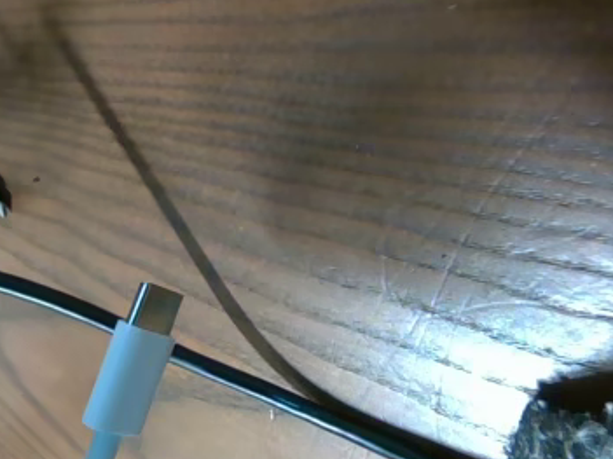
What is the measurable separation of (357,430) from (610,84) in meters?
0.08

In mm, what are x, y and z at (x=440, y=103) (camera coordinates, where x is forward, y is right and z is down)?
(93, 20, -19)

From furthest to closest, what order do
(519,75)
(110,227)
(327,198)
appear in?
1. (110,227)
2. (327,198)
3. (519,75)

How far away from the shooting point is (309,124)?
0.11 m

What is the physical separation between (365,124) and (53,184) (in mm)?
107

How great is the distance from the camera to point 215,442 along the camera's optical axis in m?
0.15

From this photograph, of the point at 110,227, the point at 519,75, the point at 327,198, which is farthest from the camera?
the point at 110,227

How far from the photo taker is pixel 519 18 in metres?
0.08

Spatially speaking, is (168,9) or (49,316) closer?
(168,9)

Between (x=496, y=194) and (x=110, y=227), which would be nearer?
(x=496, y=194)

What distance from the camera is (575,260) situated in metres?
0.09

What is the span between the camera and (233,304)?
0.434 ft

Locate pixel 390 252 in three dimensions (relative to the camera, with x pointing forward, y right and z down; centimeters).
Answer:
(10.5, 1.5, 0.4)

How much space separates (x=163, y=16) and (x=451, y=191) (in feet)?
0.23

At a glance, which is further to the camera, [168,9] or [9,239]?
[9,239]

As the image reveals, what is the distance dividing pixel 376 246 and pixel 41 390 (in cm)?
16.9

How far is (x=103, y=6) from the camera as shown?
13.0 cm

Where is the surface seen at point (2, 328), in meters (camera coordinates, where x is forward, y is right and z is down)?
(0.217, -0.125, 0.041)

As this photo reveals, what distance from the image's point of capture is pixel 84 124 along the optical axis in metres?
0.15

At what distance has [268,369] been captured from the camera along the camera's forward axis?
0.432ft

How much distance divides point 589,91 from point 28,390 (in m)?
0.22

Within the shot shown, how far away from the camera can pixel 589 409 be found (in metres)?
0.09

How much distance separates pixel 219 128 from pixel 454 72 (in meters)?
0.05
